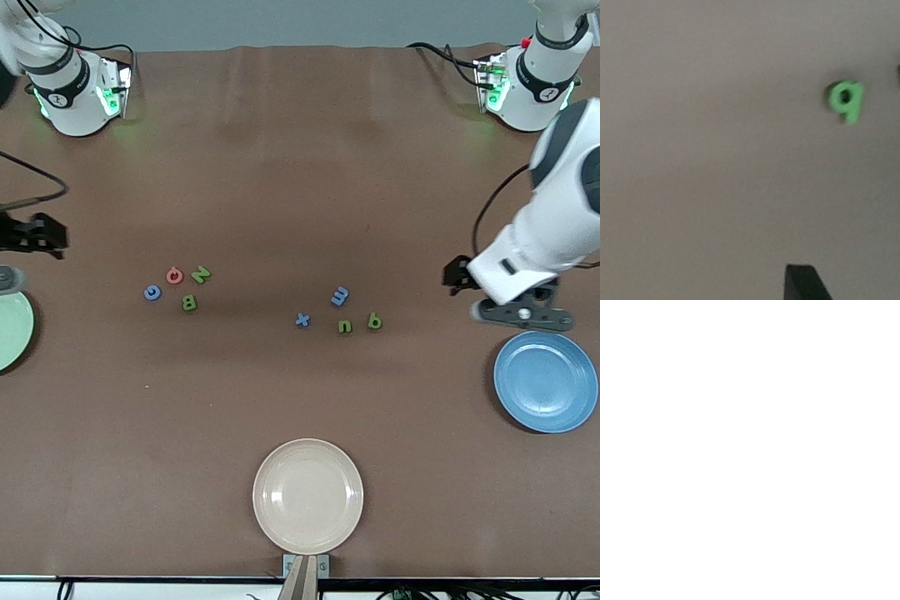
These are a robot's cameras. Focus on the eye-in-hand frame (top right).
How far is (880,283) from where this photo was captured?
523 millimetres

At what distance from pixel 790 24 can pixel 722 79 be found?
0.067m

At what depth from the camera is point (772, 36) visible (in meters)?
0.439

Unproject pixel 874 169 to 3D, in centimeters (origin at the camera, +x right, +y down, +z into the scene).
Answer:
(9.8, 1.5, 49.1)

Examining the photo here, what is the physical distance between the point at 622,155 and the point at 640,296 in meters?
0.123

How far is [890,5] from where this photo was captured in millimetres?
452

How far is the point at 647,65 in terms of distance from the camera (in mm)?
425

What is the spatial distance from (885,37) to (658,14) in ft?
0.585

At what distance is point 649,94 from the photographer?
1.419 ft

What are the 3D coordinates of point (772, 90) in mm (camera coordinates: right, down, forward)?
(17, -47, 453)

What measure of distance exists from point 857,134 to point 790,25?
4.15 inches

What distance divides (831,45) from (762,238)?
16.7cm

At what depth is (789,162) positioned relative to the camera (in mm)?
474

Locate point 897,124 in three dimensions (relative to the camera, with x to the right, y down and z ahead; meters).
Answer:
(0.116, -0.022, 0.483)

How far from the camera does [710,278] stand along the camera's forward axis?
0.490 meters

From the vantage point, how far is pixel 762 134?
1.515ft

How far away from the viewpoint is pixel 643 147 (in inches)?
17.49

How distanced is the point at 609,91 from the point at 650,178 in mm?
77
